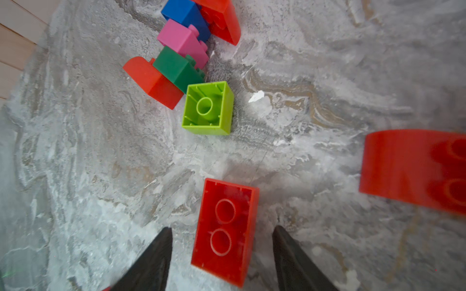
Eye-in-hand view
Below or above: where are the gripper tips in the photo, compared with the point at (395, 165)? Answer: The gripper tips appear below the point at (395, 165) in the photo.
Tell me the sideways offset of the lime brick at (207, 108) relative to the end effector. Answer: 13 millimetres left to line up with the lime brick at (207, 108).
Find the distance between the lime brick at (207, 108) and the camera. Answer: I'd estimate 124 millimetres.
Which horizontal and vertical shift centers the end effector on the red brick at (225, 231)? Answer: 0 millimetres right and 3 millimetres up in the tool frame.
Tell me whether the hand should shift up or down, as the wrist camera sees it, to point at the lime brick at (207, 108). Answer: Nudge it up.
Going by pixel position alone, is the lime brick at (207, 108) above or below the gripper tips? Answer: The lime brick at (207, 108) appears above the gripper tips in the photo.
